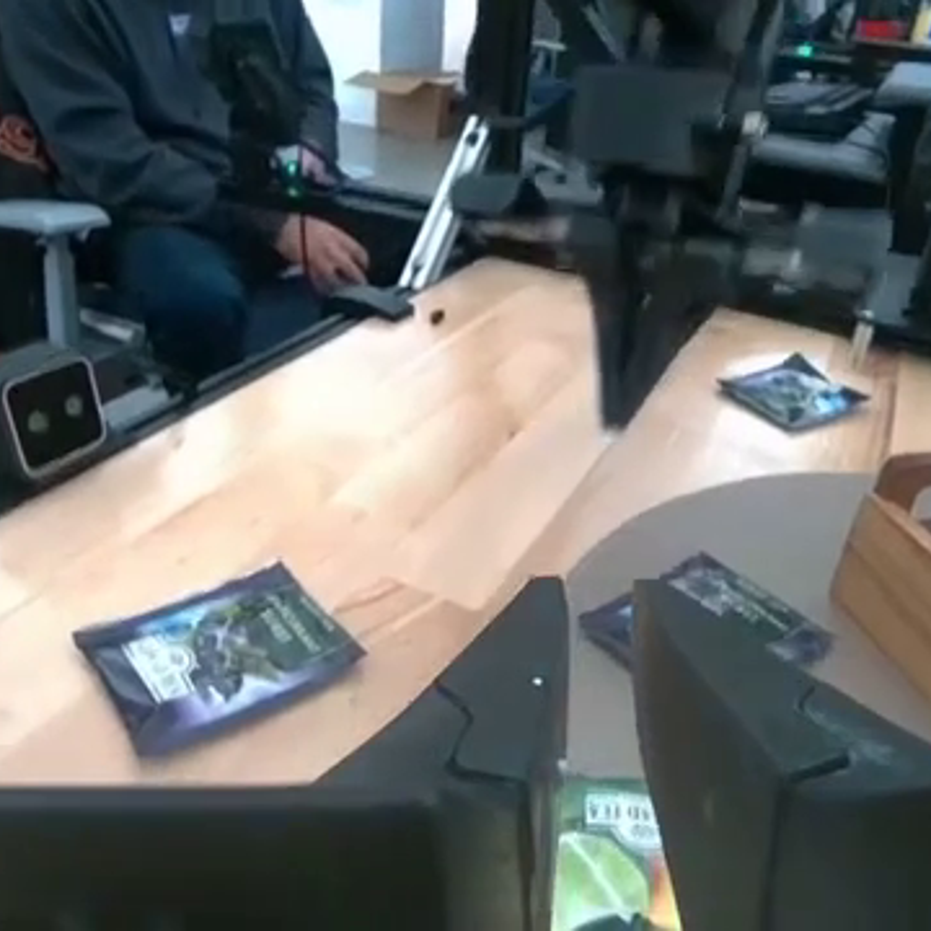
[request] Could you tell me the width of the dark tea packet near (210,660)? Answer in a sentence.
[reply] The real width of the dark tea packet near (210,660) is roughly 7.2 cm.
